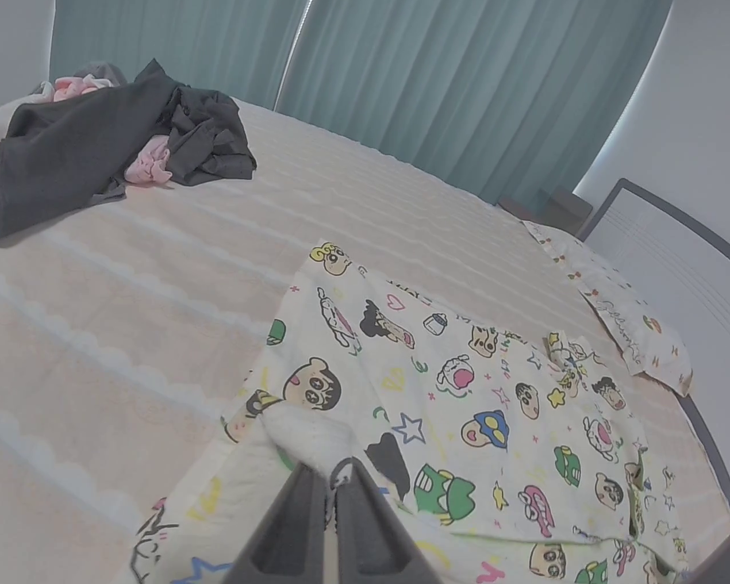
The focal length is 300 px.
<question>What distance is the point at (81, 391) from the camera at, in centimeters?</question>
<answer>Roughly 12.5 centimeters from the viewpoint.</answer>
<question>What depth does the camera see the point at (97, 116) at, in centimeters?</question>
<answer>About 22.6 centimeters from the camera.</answer>
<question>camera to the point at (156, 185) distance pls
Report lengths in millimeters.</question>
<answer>It's roughly 326 millimeters from the lens.</answer>
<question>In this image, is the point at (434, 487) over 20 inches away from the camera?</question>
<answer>No.</answer>
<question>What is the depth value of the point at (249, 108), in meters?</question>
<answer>Looks like 0.978 meters.</answer>
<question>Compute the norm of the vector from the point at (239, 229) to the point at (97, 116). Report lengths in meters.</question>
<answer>0.221 meters or so.</answer>
